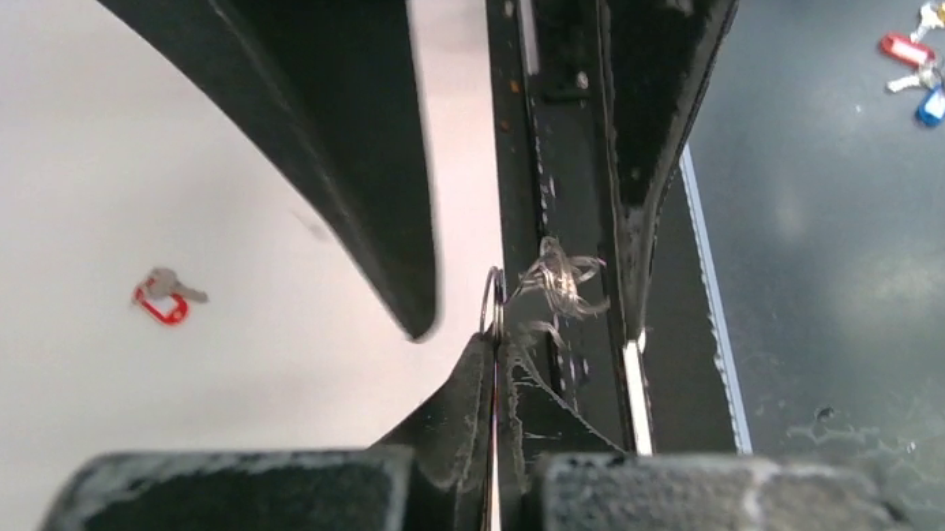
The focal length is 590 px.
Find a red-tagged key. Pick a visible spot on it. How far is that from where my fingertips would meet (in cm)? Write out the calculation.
Where the fingertips would meet: pixel (496, 345), depth ≈ 14.9 cm
Red-tagged key: pixel (914, 53), depth ≈ 52.2 cm
Forward = object depth − fingertip depth = 52.2 − 14.9 = 37.3 cm
Right of the fingertips ≈ 37.3 cm
Down from the fingertips ≈ -21.7 cm
Total distance = √(forward² + right² + down²) = √(37.3² + 37.3² + (-21.7)²) = 57.0 cm
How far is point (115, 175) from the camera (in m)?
0.503
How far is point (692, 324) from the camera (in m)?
0.440
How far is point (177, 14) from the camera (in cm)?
8.5
